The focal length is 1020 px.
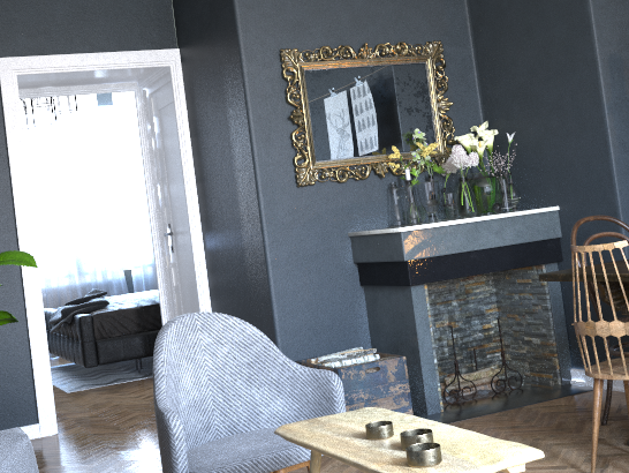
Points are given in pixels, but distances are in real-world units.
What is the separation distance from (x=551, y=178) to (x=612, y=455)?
1940 mm

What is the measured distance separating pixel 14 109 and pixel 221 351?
10.9ft

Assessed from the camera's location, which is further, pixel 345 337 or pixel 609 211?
pixel 345 337

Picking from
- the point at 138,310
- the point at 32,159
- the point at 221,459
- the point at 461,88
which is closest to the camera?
the point at 221,459

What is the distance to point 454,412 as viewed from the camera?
5273 mm

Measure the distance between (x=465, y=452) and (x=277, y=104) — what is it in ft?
12.1

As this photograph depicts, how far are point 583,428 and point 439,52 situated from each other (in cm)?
245

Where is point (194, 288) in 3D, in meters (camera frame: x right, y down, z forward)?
(-0.82, 0.35, 6.97)

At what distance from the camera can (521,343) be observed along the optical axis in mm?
5903

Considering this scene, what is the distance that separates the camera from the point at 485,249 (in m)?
5.43

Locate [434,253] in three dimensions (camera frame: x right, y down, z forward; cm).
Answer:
(62, 8, 528)

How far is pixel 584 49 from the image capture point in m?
5.22

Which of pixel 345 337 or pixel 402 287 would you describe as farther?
pixel 345 337

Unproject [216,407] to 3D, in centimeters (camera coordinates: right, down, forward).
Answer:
(-32, 55, 335)

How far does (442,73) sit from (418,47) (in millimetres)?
226

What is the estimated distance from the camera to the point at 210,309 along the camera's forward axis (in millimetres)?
6567

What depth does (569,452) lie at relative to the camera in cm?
420

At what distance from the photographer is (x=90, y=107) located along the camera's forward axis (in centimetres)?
1085

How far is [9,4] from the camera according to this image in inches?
243

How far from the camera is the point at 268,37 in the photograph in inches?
221

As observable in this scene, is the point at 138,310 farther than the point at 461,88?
Yes

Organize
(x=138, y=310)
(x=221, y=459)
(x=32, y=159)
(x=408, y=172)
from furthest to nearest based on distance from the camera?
(x=32, y=159) → (x=138, y=310) → (x=408, y=172) → (x=221, y=459)

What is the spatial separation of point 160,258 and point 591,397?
134 inches
